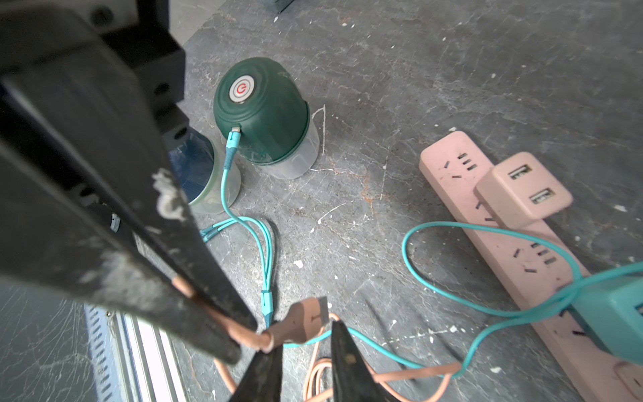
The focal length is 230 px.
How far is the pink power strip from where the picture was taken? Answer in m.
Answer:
0.169 m
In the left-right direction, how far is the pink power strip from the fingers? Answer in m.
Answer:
Right: 0.165 m
